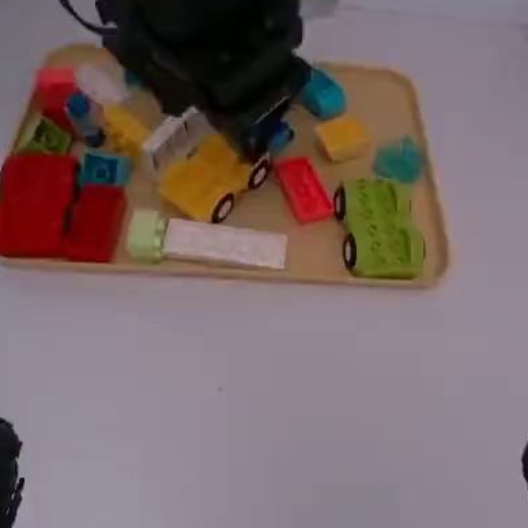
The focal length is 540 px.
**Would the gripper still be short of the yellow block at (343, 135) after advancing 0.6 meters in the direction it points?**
no

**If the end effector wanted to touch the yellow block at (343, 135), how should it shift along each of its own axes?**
right by 0.064 meters, then down by 0.047 meters, then forward by 0.420 meters

